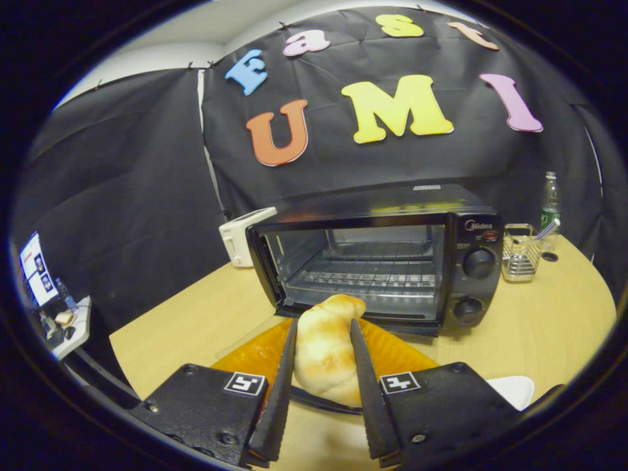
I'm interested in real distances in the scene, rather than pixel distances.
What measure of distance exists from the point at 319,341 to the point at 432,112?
78.4 cm

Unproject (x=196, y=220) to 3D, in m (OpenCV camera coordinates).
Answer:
(-0.589, -0.090, 0.938)

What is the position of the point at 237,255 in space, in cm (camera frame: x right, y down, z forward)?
(-23.5, 6.8, 61.0)

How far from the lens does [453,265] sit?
194 mm

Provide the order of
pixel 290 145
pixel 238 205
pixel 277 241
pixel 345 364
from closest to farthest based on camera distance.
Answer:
pixel 345 364
pixel 277 241
pixel 290 145
pixel 238 205

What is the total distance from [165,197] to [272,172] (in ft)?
1.80

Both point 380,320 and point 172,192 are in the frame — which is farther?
point 172,192

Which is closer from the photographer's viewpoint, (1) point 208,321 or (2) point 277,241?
(2) point 277,241

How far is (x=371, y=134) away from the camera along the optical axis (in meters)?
0.64

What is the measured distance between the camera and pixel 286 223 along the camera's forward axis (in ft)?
0.88

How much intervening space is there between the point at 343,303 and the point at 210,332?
349 mm

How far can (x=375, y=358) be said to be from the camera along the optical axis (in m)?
0.09

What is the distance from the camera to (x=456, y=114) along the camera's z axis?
0.47m

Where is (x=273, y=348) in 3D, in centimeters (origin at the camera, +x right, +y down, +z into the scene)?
(-2.4, 7.1, 10.1)

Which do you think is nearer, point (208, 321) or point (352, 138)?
point (208, 321)

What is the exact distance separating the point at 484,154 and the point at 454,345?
25.56 inches

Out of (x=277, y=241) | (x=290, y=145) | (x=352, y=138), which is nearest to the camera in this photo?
(x=277, y=241)

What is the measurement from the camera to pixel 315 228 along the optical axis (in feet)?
0.82

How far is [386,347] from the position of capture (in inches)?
3.80

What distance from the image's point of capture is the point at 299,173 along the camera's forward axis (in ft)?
2.65

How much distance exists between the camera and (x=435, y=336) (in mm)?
211

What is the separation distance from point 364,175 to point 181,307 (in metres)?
0.76

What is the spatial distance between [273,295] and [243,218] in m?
0.50
